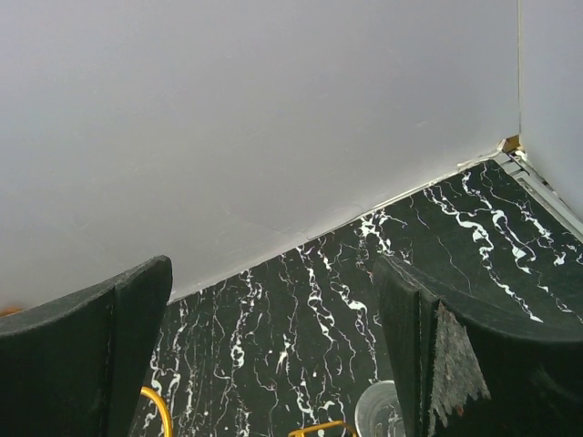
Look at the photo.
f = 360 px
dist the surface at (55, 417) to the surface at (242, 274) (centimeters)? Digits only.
65.6
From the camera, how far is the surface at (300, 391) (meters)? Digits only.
0.515
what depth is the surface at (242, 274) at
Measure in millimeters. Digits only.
726
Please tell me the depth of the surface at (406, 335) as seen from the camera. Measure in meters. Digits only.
0.111
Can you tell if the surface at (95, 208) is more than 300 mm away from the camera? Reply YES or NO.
YES
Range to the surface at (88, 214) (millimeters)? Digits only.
631
